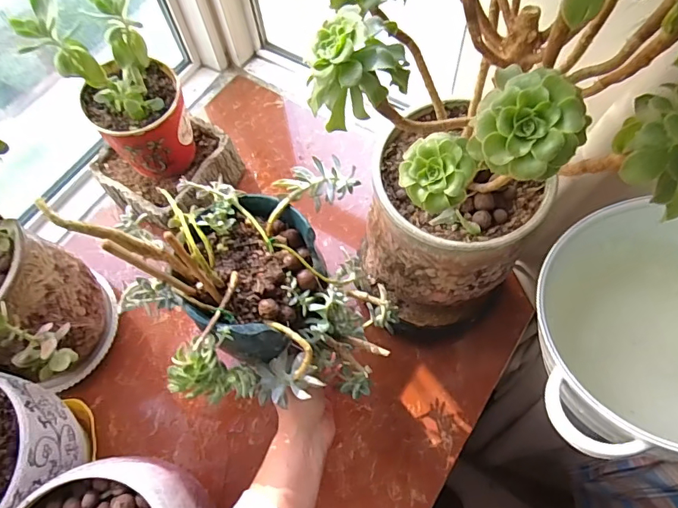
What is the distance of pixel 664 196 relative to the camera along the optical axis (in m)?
0.248

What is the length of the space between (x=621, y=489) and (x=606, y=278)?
25.58 inches

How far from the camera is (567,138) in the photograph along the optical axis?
210 mm

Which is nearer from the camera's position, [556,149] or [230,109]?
[556,149]

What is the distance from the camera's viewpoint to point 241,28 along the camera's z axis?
82.9 cm

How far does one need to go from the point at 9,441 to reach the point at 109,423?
17.7 cm

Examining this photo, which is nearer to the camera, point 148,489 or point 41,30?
point 148,489

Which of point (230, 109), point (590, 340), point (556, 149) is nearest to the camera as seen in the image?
point (556, 149)

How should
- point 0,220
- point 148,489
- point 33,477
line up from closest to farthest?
point 148,489, point 33,477, point 0,220

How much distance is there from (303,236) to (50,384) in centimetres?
42.3

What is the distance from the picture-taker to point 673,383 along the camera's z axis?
0.338m

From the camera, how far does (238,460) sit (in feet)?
1.945

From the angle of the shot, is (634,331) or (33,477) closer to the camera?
(634,331)

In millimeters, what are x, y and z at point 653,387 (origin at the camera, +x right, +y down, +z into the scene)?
(242, 103, 339)

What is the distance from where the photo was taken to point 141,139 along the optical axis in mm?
601

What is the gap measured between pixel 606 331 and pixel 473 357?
0.799 meters

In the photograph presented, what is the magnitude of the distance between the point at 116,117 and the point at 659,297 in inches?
25.20

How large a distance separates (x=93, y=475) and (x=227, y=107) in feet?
2.129

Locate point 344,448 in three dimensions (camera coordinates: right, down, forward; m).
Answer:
(0.007, 0.260, 0.590)

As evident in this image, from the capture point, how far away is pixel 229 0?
2.564 feet

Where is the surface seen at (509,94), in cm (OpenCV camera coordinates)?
(8.0, -7.5, 21.8)

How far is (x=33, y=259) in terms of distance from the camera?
51.5cm

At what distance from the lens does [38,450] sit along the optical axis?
44.9cm
